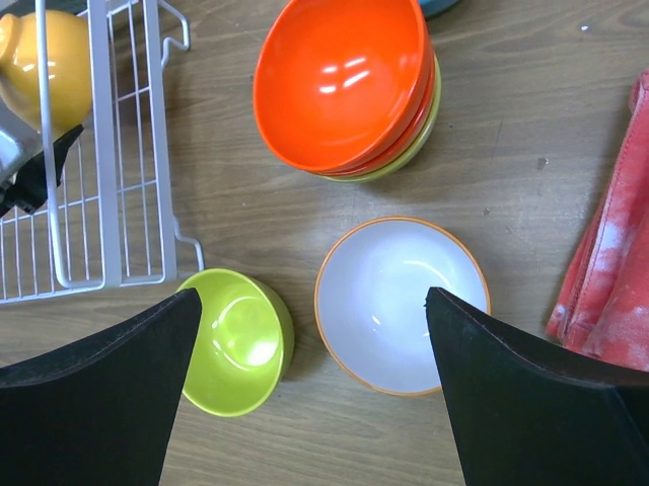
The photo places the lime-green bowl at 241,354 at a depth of 35.1 cm.
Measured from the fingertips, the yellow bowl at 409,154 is 13.2 cm away.
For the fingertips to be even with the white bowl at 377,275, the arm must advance 9.1 cm.
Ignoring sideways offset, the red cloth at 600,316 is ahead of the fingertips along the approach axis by 2.1 cm.
